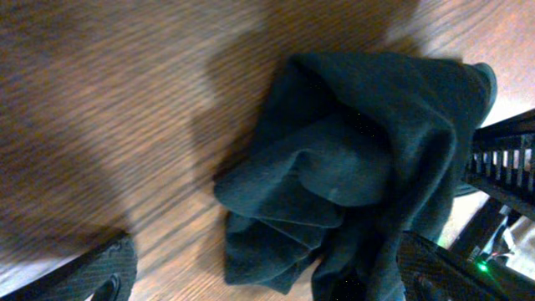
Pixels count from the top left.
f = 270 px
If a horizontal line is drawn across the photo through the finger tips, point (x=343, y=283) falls below it.
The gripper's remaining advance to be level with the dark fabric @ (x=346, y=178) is 22 mm.
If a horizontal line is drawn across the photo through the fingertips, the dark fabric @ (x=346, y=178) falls above it.
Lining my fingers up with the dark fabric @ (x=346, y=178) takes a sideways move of 32 mm right.
